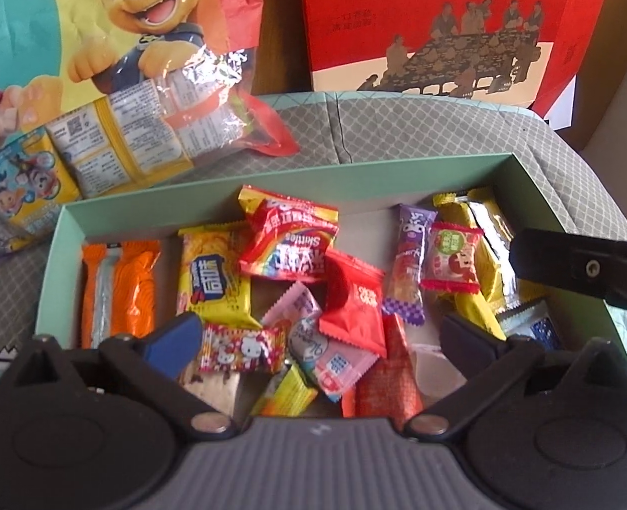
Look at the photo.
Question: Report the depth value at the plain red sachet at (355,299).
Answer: 0.229 m from the camera.

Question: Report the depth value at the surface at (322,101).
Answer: 0.367 m from the camera.

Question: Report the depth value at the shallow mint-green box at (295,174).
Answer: 0.261 m from the camera.

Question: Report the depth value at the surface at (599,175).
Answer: 1.039 m from the camera.

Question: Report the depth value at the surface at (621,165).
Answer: 0.931 m from the camera.

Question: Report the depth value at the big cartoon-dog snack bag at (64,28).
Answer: 0.190 m from the camera.

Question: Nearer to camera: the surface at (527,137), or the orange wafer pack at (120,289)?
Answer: That would be the orange wafer pack at (120,289).

